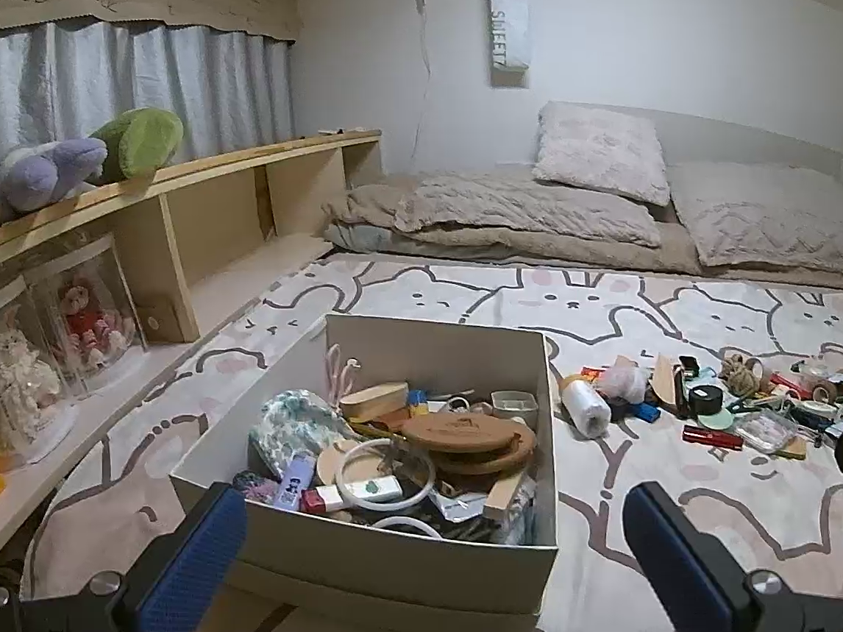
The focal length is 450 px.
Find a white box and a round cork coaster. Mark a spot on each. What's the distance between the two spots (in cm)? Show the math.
White box: pixel (457, 591), depth ≈ 25.7 cm
Round cork coaster: pixel (445, 432), depth ≈ 37.8 cm
Difference across the image ≈ 8.4 cm
Depth difference = 37.8 - 25.7 = 12.1 cm
Total distance = sqrt(difference across the image^2 + depth difference^2) = sqrt(8.4^2 + 12.1^2) = 14.7 cm
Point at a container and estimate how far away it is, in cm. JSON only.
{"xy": [82, 296], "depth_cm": 55.2}
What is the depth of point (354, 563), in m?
0.262
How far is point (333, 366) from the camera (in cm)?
52.6
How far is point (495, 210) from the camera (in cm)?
105.8
